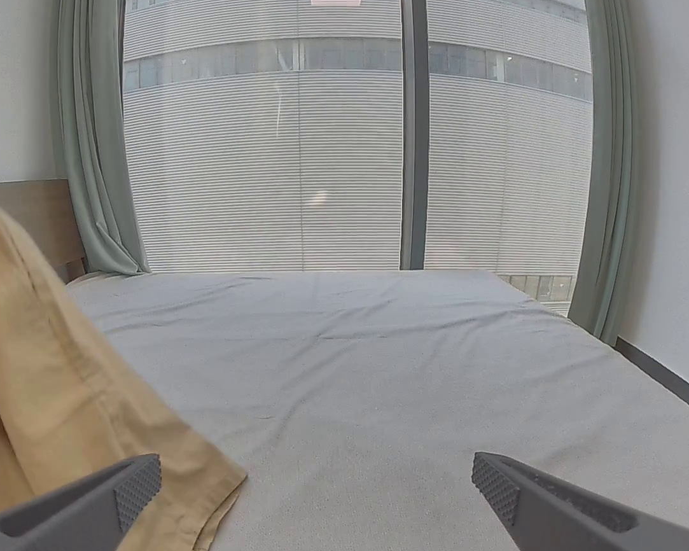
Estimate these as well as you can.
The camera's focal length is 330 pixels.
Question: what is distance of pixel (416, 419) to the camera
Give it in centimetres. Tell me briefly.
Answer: Depth: 51.0 centimeters.

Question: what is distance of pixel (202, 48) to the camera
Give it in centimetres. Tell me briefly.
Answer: Depth: 131.5 centimeters.

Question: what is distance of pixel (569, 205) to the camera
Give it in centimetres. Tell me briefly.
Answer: Depth: 150.1 centimeters.

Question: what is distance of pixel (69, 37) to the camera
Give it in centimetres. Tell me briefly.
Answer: Depth: 100.4 centimeters.

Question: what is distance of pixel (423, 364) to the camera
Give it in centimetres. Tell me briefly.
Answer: Depth: 68.6 centimeters.

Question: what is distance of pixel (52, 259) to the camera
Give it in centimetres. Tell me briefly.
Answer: Depth: 111.7 centimeters.

